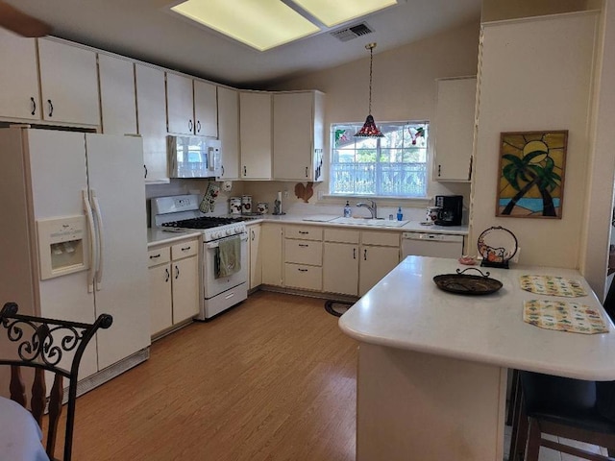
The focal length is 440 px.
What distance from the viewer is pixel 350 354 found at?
11.3 feet

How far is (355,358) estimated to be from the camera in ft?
11.1

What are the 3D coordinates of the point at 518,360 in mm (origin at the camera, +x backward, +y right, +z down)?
(-1374, 659, 407)

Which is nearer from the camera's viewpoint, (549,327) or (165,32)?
(549,327)

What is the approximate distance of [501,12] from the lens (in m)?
3.22

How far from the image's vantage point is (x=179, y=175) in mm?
4059

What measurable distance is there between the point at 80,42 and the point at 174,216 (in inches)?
69.8

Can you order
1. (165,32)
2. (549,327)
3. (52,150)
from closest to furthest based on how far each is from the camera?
(549,327), (52,150), (165,32)

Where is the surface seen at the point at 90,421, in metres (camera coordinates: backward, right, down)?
(-2.55, -1.26, 1.11)

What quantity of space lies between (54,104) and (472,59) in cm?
377

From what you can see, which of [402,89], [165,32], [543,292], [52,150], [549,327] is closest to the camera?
[549,327]

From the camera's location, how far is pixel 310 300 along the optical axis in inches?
191

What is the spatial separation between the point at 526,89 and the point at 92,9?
2.77 metres

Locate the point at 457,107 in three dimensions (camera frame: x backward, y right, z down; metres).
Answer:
(-4.18, 1.43, -1.17)

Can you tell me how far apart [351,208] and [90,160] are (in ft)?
10.0

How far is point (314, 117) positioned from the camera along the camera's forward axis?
4941 mm

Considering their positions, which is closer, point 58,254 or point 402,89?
point 58,254

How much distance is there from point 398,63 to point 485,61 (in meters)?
2.31

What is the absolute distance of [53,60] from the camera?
2945mm

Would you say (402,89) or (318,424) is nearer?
(318,424)

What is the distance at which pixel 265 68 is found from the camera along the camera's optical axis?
15.6 feet

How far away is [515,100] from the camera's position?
8.46ft

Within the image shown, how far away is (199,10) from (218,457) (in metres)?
2.98
